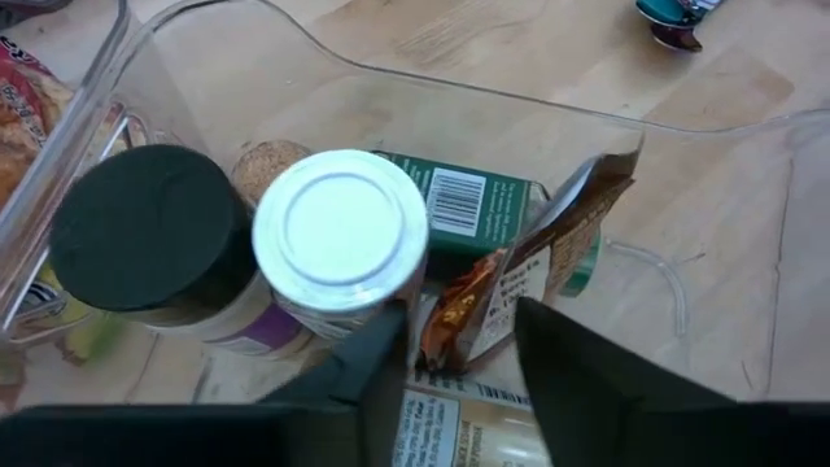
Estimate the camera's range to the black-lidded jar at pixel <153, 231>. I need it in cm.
10.4 centimeters
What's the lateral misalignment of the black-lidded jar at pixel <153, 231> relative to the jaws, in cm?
7.6 centimeters to the left
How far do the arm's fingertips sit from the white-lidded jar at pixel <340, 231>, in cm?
3.7 centimeters
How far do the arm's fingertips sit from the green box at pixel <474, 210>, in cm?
8.1 centimeters
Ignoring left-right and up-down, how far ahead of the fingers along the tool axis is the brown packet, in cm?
1.8 centimeters
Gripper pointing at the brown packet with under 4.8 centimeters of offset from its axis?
yes
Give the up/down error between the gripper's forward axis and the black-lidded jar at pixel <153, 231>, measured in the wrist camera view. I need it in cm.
2.1 centimeters up
